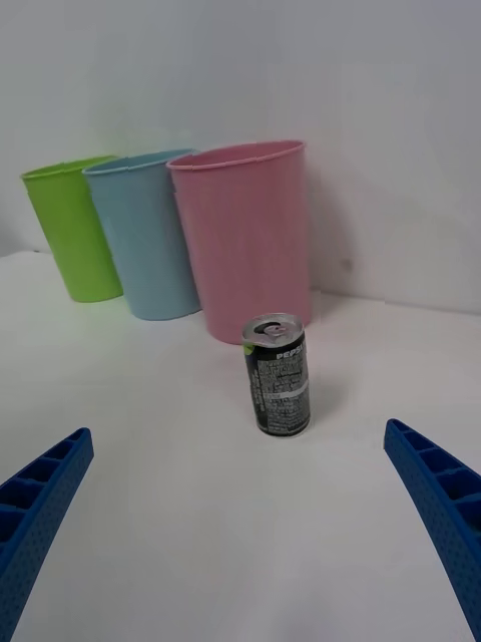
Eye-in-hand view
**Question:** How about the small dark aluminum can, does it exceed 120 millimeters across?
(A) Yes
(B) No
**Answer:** (B) No

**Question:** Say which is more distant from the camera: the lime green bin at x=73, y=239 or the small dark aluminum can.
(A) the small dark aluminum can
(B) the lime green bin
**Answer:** (B) the lime green bin

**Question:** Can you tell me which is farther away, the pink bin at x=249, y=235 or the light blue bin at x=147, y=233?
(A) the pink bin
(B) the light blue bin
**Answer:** (B) the light blue bin

